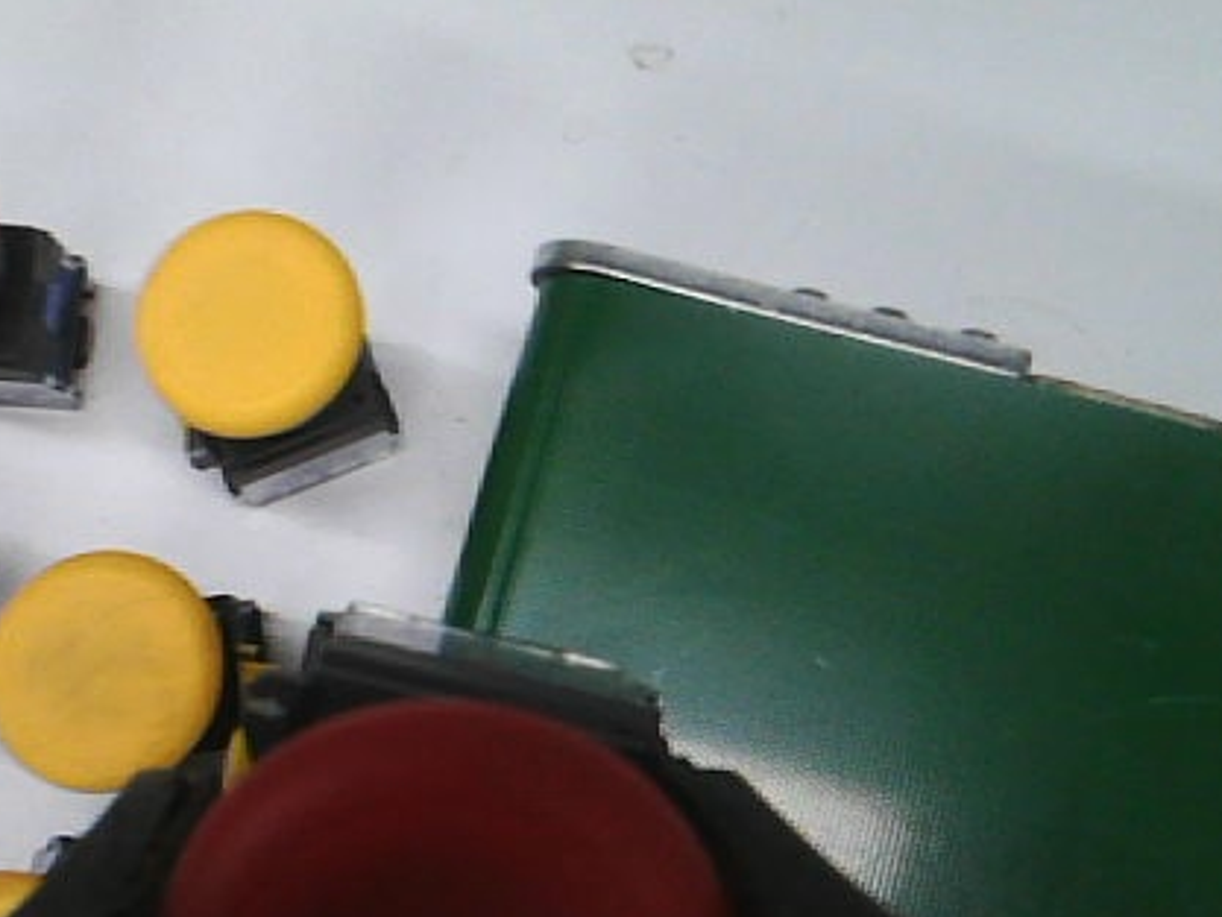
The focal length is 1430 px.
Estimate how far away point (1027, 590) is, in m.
0.229
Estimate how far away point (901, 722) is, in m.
0.226
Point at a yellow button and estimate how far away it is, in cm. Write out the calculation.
Position in the image: (250, 314)
Edge pixels: (149, 374), (351, 273)
Apparent size = √((351 − 149)² + (374 − 273)²) = 226 px
True size ≈ 3.7 cm
Depth = focal length × true size ÷ apparent size = 1430 × 3.7 ÷ 226 = 23.4 cm
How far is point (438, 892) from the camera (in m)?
0.092
